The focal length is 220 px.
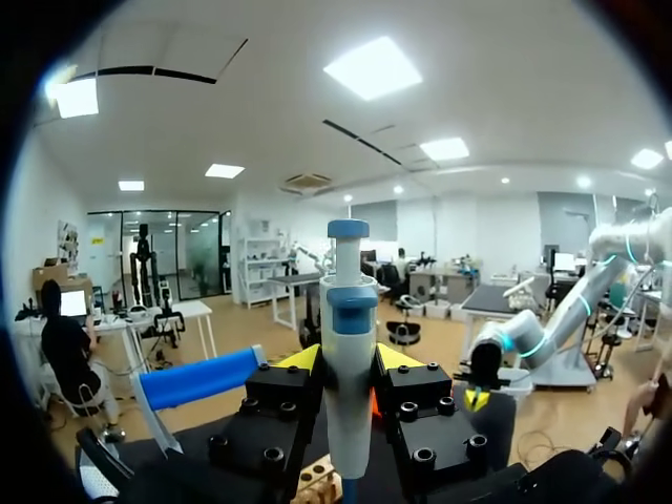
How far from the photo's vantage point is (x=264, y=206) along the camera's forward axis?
191.11 inches

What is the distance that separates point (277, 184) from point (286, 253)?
1.66 m

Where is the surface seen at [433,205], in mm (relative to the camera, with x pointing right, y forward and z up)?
(2120, 5060, 1416)

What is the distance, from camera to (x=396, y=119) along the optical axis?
6.697 feet

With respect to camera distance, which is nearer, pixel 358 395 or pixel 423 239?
pixel 358 395

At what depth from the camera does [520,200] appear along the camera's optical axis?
12.283 feet

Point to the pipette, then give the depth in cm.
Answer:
(350, 358), 9.7 cm

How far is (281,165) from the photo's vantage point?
3331mm

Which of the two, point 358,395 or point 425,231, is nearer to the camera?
point 358,395

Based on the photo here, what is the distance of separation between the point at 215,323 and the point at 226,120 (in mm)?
3108

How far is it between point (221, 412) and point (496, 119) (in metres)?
3.86

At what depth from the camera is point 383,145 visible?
275.1 centimetres

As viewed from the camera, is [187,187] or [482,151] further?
[187,187]

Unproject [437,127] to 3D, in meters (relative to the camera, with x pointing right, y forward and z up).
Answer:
(1.078, 2.140, 1.612)

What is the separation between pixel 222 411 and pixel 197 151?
10.131ft

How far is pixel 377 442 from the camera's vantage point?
1.375 feet

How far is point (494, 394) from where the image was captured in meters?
0.52

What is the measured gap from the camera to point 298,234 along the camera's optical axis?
5.57m
